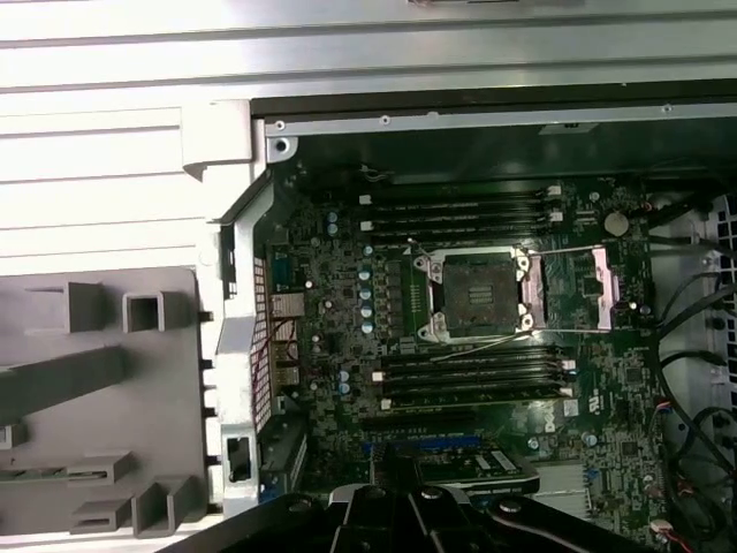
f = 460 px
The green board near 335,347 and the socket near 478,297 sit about 11.9 centimeters from each other.
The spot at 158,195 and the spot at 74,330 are 12.5 centimeters apart.
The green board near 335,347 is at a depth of 35.9 centimeters.
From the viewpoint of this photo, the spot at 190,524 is 36.6 centimeters away.
